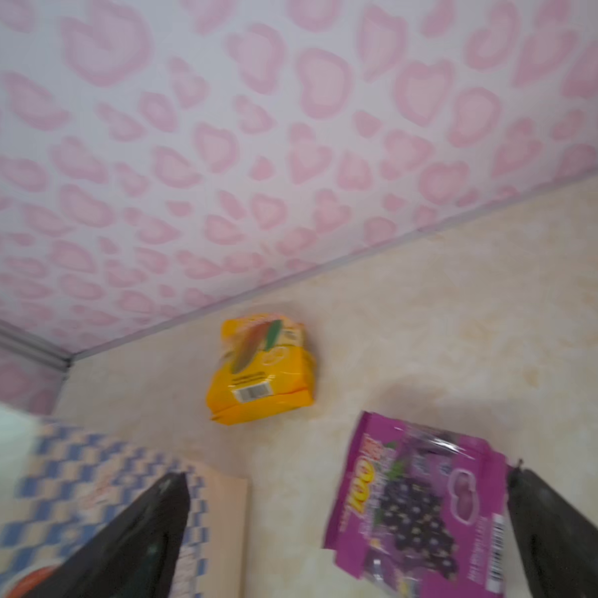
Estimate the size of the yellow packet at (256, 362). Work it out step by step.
Real size ≈ 14.0 cm
Opposite edges: (246, 317), (268, 416)
Size in pixels = √((268 − 246)² + (416 − 317)²) = 101 px
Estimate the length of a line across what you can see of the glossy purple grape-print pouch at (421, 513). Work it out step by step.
Real size ≈ 14.7 cm
Opposite edges: (337, 493), (504, 533)
Size in pixels = √((504 − 337)² + (533 − 493)²) = 172 px
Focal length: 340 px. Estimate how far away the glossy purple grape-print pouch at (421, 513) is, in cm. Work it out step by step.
Depth = focal length × real size / size in pixels = 340 × 14.7 / 172 = 29.1 cm
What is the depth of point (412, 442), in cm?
32.5
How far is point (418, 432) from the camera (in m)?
0.329
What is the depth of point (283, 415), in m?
0.471
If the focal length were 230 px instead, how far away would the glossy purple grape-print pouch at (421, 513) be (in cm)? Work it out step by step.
Depth = focal length × real size / size in pixels = 230 × 14.7 / 172 = 19.7 cm
